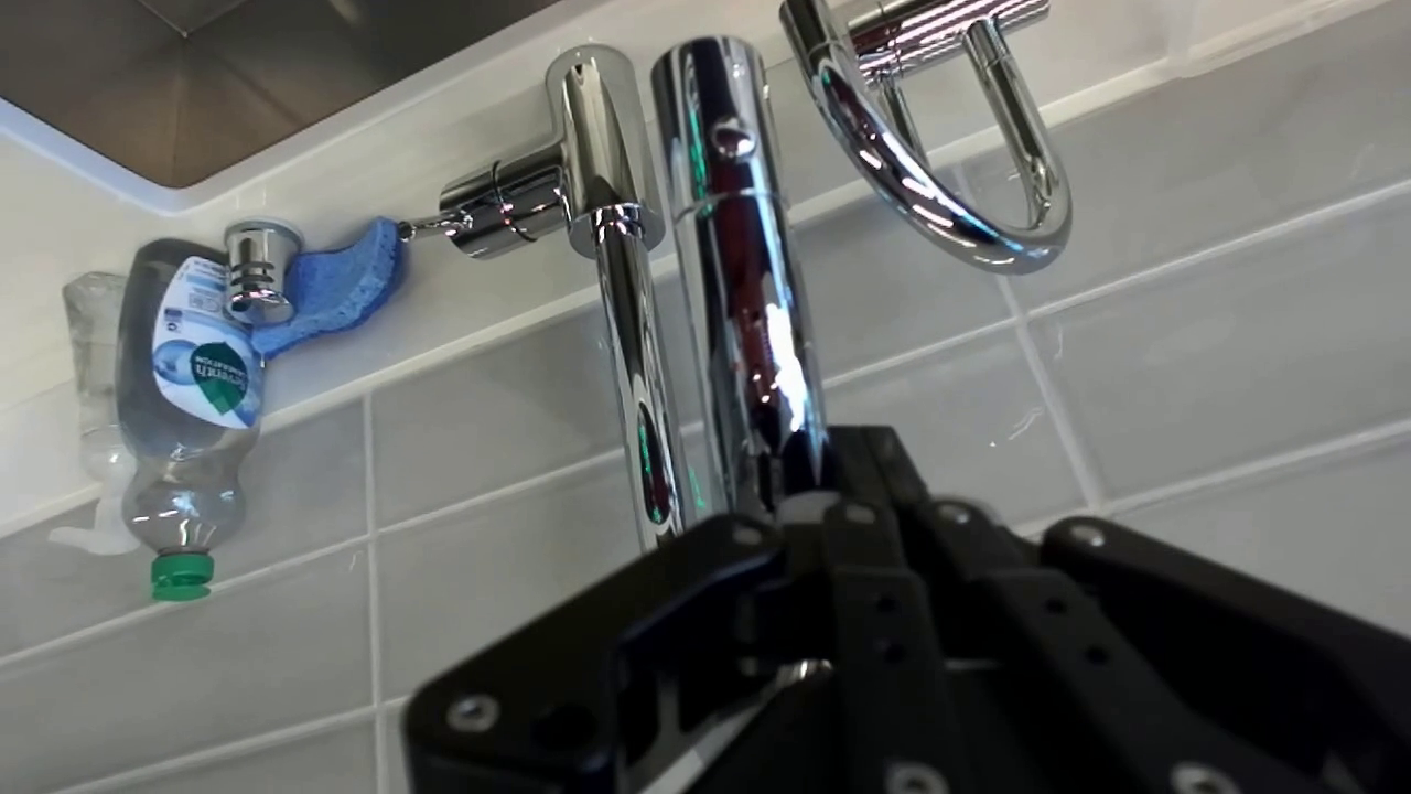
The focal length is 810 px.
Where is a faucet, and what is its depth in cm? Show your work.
Location: (746, 301)
Endpoints: (685, 286), (798, 270)
Apparent size = √((798 - 685)² + (286 - 270)²) = 114 px
Physical size ≈ 2.5 cm
Distance from the camera = focal length × physical size / apparent size = 810 × 2.5 / 114 = 17.8 cm
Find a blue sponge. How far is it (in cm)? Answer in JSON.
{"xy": [340, 282], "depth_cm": 54.4}
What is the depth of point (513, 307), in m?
0.520
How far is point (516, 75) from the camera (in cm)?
46.9
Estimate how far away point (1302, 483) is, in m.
0.349
